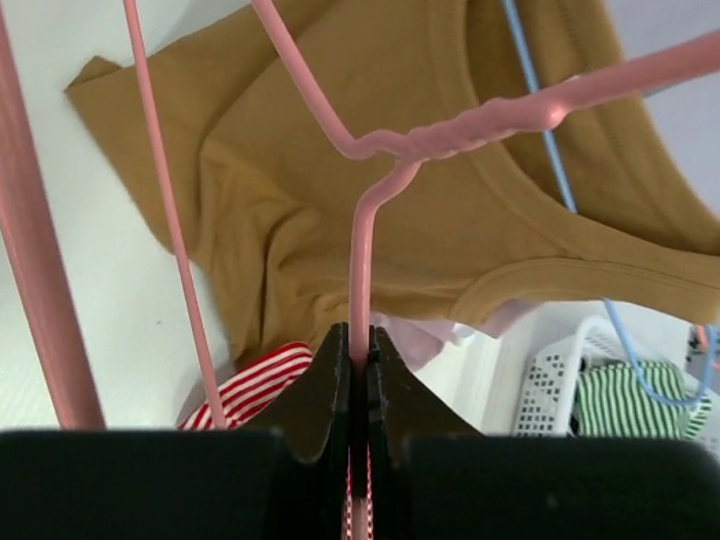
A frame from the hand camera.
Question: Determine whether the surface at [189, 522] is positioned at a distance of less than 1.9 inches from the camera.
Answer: yes

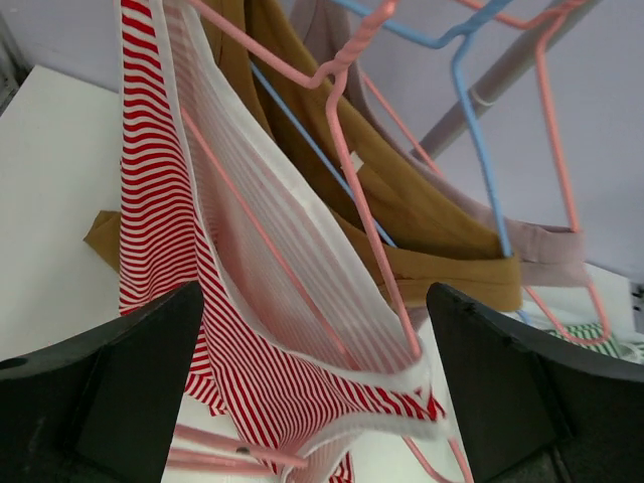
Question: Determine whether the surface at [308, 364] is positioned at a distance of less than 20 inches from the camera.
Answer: yes

